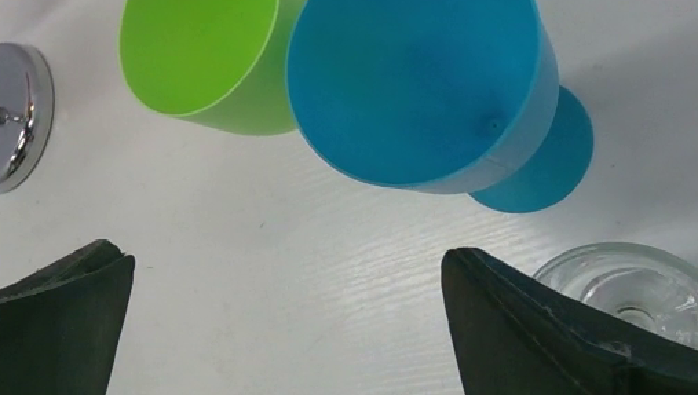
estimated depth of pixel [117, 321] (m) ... 0.136
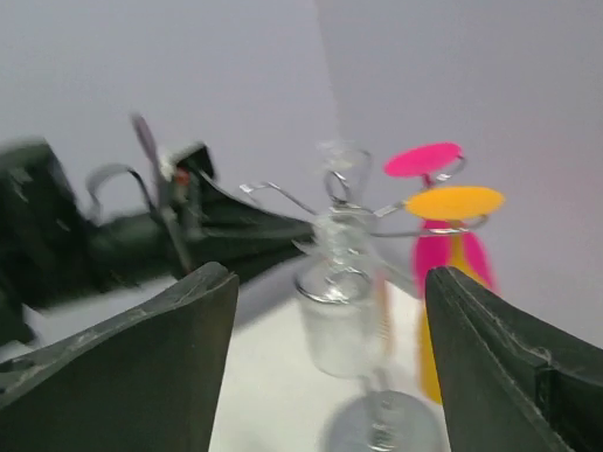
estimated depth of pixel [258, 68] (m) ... 0.761
